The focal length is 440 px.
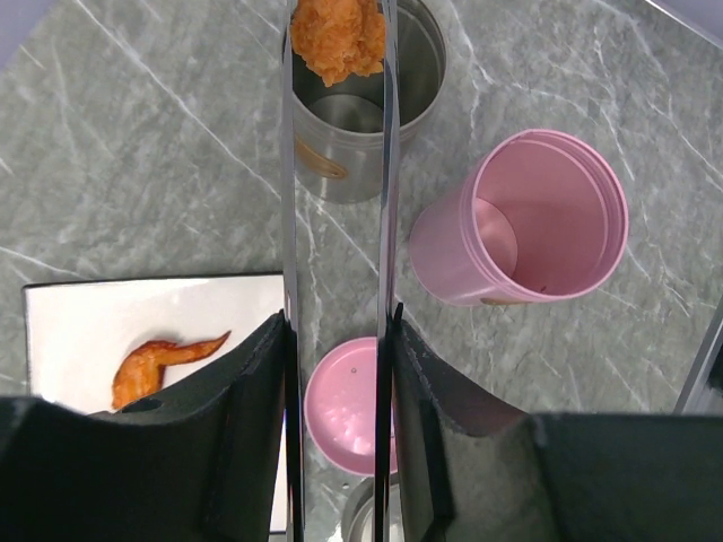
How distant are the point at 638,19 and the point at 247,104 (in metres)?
0.43

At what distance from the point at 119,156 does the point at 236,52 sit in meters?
0.14

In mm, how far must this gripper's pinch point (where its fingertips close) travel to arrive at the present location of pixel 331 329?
252

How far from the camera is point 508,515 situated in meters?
0.04

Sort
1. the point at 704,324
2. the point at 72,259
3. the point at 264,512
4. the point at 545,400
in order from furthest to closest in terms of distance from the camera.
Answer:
the point at 704,324
the point at 545,400
the point at 72,259
the point at 264,512

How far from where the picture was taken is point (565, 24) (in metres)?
0.46

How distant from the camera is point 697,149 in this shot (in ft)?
1.52

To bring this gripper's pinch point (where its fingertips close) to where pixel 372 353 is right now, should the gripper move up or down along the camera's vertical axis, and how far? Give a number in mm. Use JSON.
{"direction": "down", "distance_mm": 54}

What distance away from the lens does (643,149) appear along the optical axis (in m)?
0.46

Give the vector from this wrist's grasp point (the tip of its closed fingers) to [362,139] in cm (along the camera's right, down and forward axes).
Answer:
(0.7, -9.7, 11.3)

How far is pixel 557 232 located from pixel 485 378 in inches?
5.94

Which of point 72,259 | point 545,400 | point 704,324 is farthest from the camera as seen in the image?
point 704,324

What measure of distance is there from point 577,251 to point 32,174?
45.3cm

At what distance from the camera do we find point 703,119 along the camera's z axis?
1.539ft

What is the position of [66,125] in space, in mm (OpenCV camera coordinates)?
(-261, -132, 389)

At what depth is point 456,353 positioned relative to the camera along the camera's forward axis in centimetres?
41.1

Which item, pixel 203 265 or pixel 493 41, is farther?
pixel 493 41

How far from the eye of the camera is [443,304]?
0.41 metres

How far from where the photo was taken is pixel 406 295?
0.41m

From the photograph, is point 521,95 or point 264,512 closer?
point 264,512

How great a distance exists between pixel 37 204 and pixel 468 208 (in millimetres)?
363

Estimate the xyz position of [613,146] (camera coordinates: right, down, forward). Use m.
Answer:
(0.262, -0.132, 0.452)

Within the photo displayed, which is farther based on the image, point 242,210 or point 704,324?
point 704,324

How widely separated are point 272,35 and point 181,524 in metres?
0.45

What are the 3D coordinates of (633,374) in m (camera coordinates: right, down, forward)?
(0.268, 0.099, 0.430)

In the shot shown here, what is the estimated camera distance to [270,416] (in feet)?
0.35

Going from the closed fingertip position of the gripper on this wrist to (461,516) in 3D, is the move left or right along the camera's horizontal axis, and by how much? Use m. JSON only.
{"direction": "right", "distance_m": 0.019}
